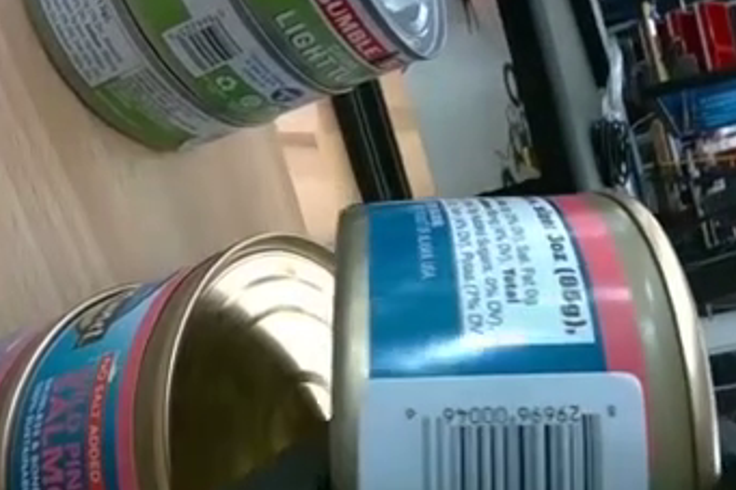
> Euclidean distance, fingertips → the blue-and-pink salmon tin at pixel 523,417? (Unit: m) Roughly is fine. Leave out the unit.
0.03
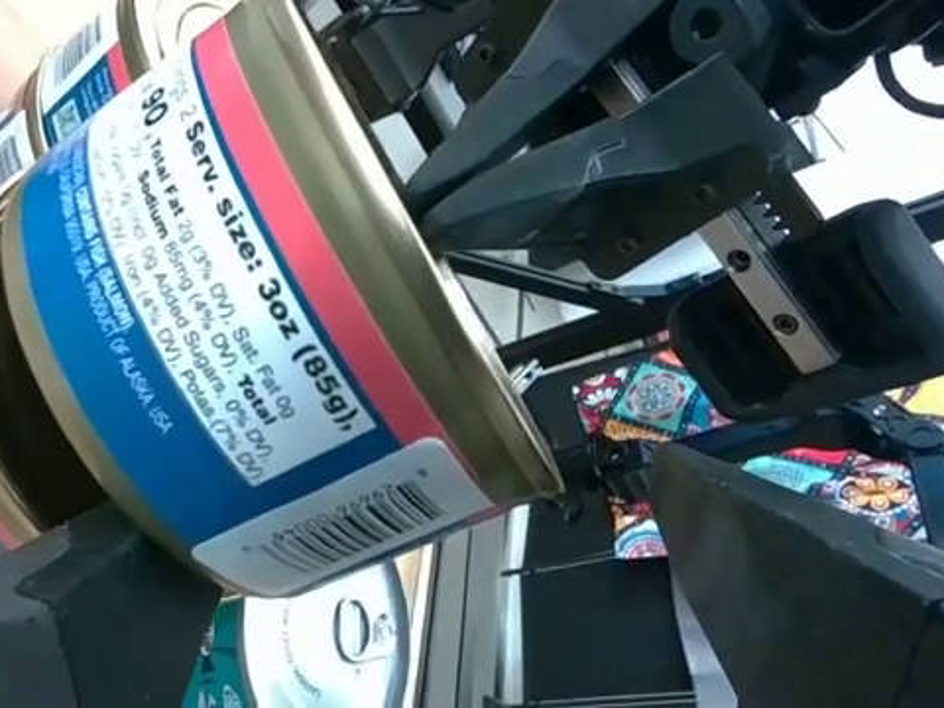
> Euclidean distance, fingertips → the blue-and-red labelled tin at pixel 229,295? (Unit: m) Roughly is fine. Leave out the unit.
0.05
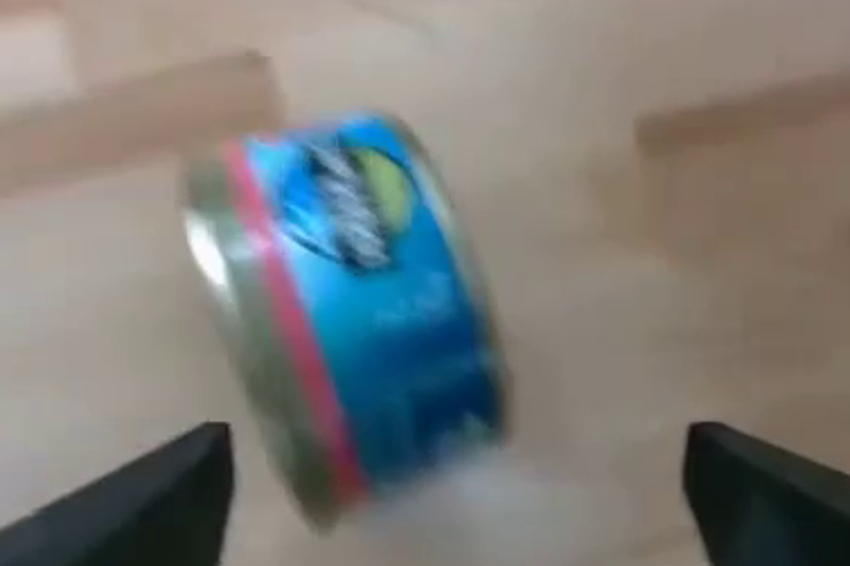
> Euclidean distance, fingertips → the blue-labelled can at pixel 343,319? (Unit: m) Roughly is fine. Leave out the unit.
0.03
